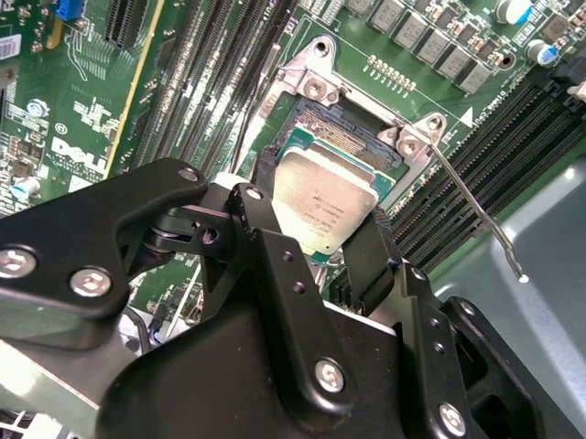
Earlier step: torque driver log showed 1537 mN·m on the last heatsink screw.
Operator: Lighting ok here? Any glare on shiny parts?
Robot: Bright overall, with some glare on the bare metal and highlights on the gripper's screws.
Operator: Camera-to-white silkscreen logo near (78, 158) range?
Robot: 16.9 cm
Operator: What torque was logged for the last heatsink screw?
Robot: 1537 mN·m
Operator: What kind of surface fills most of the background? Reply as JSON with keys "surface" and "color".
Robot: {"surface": "circuit board", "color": "green"}
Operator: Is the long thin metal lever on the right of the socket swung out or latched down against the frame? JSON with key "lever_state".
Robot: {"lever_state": "swung out"}
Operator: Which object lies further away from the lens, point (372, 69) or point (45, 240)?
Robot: Point (372, 69)
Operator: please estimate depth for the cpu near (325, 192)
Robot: 14.6 cm
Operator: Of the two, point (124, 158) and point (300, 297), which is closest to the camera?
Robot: Point (300, 297)
